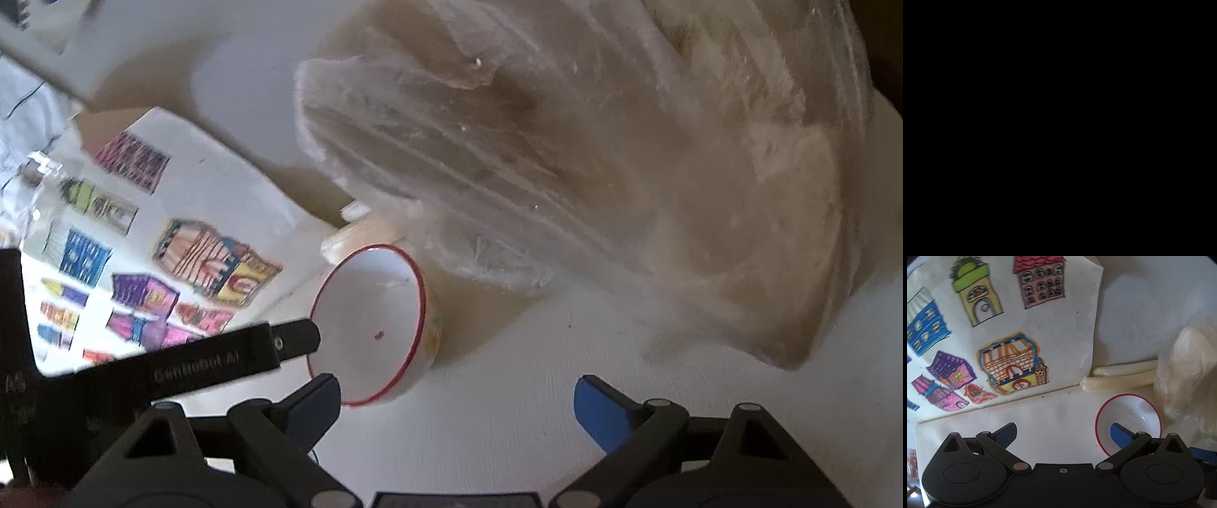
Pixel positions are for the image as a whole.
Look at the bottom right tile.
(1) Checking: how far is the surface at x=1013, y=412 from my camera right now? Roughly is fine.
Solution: 0.22 metres.
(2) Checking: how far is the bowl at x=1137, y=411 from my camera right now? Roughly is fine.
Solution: 0.18 metres.
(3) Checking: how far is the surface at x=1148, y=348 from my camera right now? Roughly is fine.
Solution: 0.19 metres.
